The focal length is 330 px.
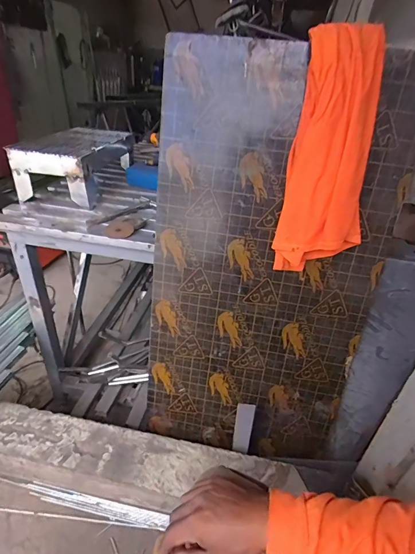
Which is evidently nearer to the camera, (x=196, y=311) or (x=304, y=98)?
(x=304, y=98)

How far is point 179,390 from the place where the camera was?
97.8cm

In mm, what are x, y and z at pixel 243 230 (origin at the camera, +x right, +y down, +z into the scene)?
(88, -112, 789)

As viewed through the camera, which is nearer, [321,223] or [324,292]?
[321,223]

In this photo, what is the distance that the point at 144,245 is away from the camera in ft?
2.815

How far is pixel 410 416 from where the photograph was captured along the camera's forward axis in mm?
695

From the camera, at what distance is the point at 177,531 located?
38.7 cm

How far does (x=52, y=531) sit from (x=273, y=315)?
77.3 centimetres

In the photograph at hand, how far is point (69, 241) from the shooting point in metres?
0.900

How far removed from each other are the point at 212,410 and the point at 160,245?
1.705ft

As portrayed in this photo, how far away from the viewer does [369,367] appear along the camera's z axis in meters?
0.864

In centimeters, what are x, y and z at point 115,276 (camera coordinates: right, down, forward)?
(-61.9, -0.6, 218.7)

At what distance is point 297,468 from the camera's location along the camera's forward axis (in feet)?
2.854

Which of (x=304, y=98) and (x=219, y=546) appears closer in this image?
(x=219, y=546)

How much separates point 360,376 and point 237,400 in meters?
0.346

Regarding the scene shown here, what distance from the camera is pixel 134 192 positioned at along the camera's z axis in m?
1.178

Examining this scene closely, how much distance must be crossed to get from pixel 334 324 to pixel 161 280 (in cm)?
46.3

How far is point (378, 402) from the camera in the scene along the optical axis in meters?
0.896

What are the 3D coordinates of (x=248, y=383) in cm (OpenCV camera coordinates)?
(11.7, 30.6, 93.1)

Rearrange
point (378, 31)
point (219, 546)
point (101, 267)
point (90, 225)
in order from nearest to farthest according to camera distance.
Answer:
point (219, 546) → point (378, 31) → point (90, 225) → point (101, 267)

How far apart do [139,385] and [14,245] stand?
0.686 meters

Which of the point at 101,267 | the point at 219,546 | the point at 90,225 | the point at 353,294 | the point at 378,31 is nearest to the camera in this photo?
the point at 219,546

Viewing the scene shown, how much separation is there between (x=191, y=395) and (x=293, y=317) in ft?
1.285
